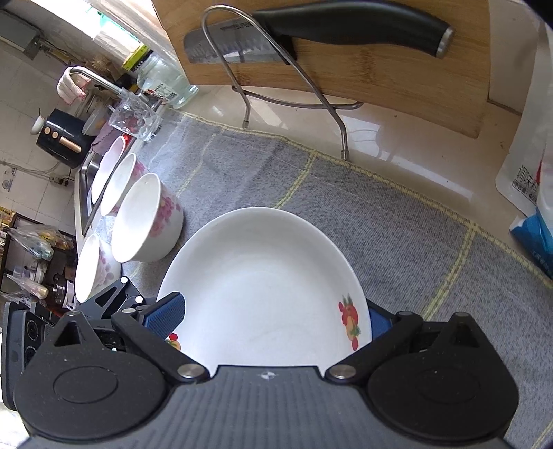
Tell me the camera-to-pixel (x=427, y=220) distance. Depth: 5.9 in.
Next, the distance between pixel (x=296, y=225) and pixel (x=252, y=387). Just about 3.9 in.
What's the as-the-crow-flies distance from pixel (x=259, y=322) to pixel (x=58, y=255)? 88.8 in
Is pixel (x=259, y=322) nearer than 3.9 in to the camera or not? no
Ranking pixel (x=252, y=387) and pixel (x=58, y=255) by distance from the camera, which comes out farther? Pixel (x=58, y=255), I'd say.
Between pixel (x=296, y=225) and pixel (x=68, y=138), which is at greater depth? I think pixel (x=68, y=138).
